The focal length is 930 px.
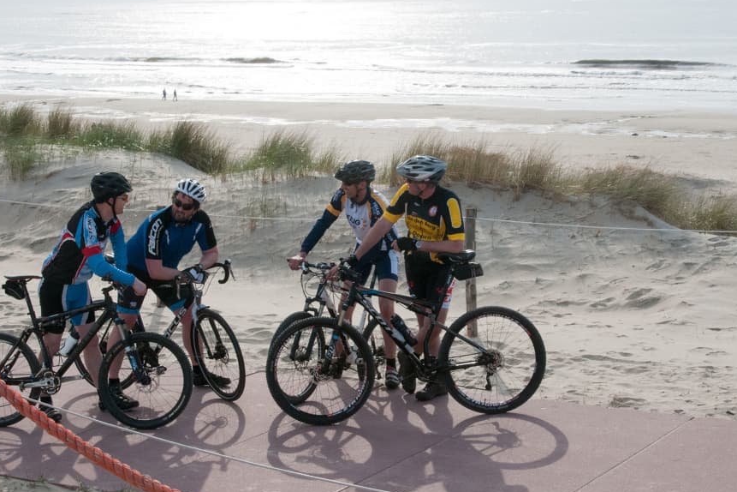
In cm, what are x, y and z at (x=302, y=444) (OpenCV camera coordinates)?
(-41, 122, 576)

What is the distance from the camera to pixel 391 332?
6272 mm

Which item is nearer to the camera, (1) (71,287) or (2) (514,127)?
(1) (71,287)

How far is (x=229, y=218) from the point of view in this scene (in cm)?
1201

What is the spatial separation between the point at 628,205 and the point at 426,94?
28.4m

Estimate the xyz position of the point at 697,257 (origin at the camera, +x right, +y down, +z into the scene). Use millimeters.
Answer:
(3647, 128, 10277)

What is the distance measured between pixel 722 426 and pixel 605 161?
1376 centimetres

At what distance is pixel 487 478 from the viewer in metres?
5.13

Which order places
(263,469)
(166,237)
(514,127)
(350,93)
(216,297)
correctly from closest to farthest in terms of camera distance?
(263,469), (166,237), (216,297), (514,127), (350,93)

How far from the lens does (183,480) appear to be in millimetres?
5193

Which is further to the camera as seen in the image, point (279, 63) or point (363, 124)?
point (279, 63)

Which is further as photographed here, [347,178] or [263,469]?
[347,178]

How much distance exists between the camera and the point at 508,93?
130 ft

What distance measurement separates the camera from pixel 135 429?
5971 millimetres

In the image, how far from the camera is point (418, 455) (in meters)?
5.50

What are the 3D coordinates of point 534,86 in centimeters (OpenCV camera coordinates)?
(767, -737, 4283)

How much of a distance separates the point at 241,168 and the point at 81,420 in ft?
25.3

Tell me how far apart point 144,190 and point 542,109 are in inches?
874

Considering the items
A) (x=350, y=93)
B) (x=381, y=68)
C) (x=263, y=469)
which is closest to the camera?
(x=263, y=469)

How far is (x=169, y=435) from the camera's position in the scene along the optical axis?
593cm

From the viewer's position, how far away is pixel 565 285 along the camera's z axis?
395 inches

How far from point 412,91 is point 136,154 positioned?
27.9 m

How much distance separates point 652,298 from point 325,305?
4349 mm
